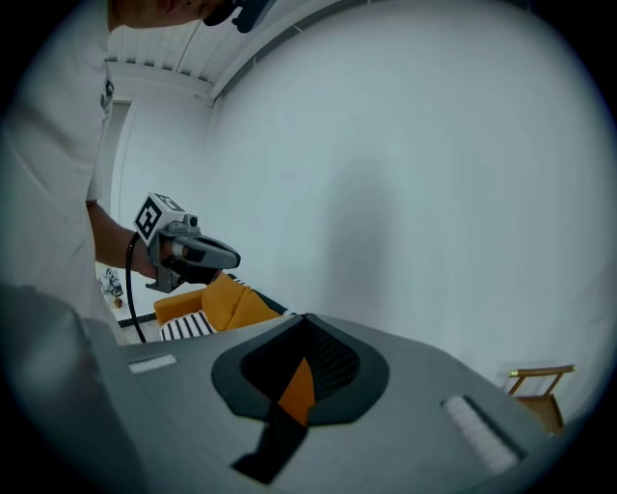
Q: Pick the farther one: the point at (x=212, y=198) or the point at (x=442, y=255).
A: point at (x=212, y=198)
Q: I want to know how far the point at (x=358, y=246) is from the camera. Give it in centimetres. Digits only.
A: 54.1
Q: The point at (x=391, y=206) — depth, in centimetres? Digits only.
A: 45.2
